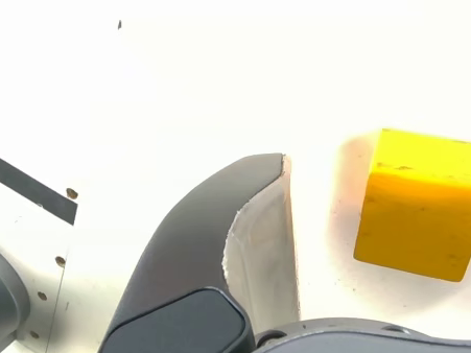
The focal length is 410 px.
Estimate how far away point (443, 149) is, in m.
0.156
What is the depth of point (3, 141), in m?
0.241
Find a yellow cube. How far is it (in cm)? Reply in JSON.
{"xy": [424, 204], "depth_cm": 14.1}
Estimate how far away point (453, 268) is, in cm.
15.0
